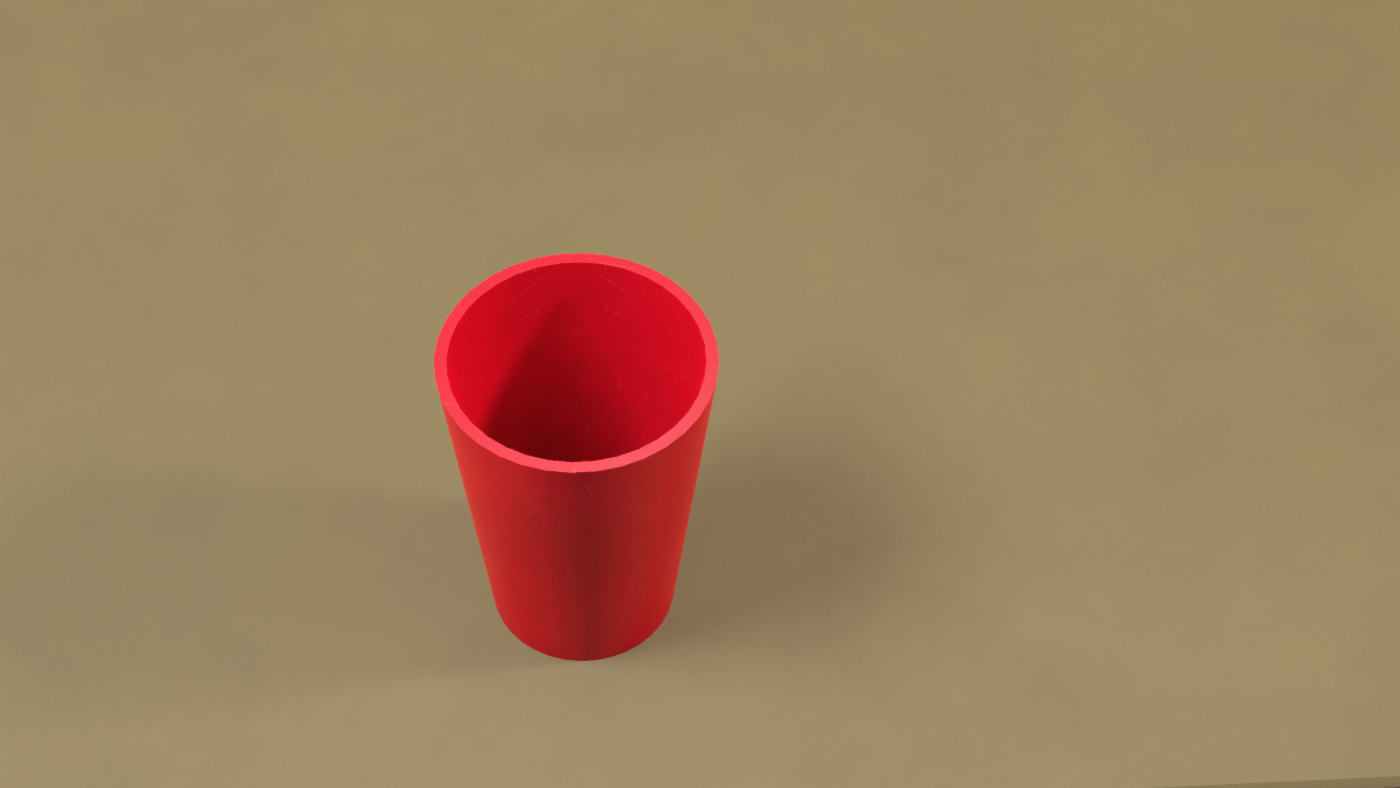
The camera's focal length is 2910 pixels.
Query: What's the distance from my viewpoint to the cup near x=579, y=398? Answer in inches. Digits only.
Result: 29.5
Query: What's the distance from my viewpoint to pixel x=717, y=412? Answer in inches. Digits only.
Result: 31.8
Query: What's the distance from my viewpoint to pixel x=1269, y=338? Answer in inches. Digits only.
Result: 32.6
